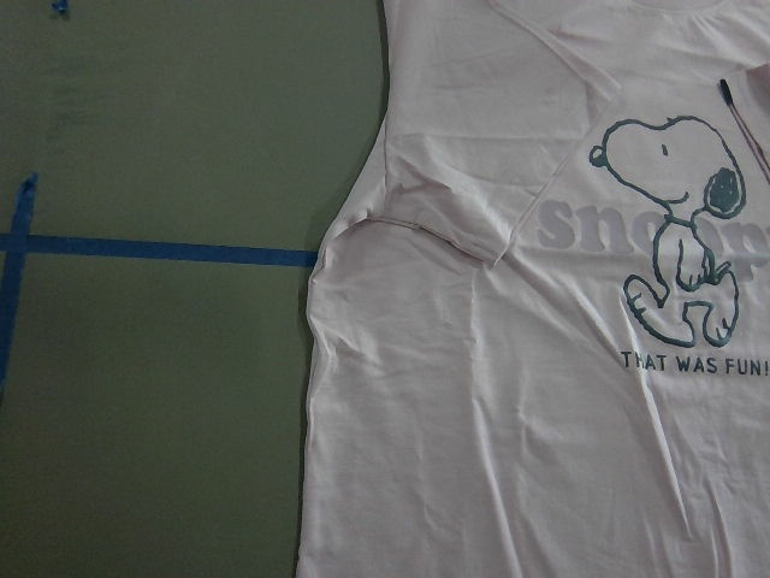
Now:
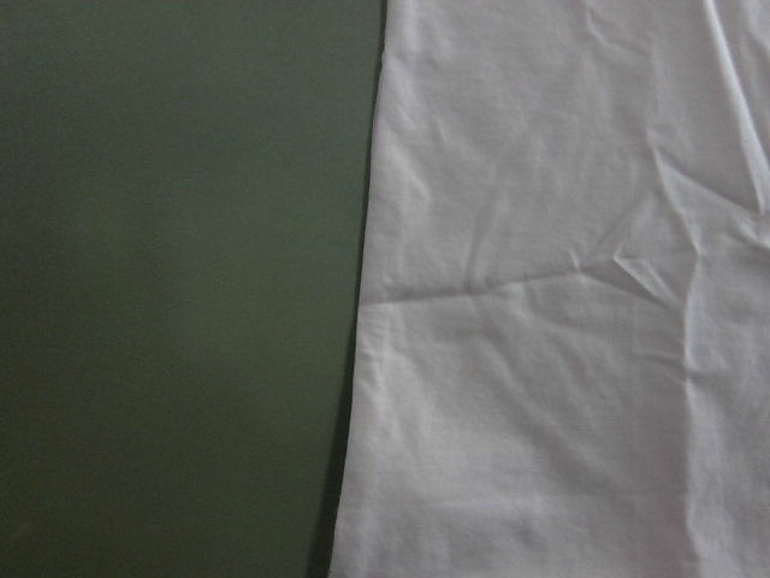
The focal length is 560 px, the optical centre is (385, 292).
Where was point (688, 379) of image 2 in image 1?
out of view
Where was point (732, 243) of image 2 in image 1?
out of view
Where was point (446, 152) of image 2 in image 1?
out of view
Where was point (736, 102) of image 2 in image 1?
[512, 562]
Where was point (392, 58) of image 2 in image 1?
[305, 552]
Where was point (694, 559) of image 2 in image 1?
out of view
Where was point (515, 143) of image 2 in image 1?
out of view
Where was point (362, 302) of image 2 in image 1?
out of view
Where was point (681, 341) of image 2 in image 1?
out of view
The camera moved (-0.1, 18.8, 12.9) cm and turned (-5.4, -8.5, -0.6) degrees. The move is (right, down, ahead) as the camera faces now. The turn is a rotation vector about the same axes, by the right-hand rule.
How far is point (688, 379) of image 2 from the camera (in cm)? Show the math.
In image 1: out of view, so can't triangulate
Estimated depth ≈ 17.5 cm
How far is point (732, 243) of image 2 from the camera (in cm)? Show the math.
In image 1: out of view, so can't triangulate
Estimated depth ≈ 18.1 cm
